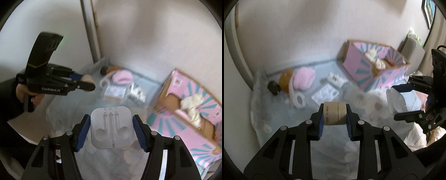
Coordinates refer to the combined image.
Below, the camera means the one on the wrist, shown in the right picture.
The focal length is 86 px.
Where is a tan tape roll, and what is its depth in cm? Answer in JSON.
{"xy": [335, 113], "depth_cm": 10.1}
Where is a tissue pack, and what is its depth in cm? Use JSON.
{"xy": [336, 79], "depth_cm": 21.6}
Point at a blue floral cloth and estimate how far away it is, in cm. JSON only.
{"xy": [282, 110], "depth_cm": 17.4}
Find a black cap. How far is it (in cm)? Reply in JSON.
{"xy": [272, 86], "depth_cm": 17.5}
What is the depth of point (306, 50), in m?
0.235
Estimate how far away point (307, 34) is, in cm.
19.5
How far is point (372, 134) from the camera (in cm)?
5.5
